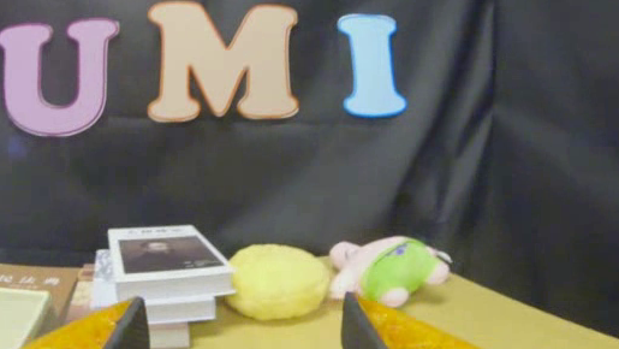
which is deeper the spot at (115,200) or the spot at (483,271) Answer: The spot at (483,271).
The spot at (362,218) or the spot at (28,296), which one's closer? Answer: The spot at (28,296).
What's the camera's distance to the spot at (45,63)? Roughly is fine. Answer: 0.74 meters.
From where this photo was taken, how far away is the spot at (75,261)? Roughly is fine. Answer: 0.81 meters.
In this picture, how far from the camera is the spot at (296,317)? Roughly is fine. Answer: 0.54 meters.
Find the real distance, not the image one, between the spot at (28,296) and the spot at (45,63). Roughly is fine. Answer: 0.76 meters.
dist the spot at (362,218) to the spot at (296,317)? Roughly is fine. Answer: 0.49 meters.
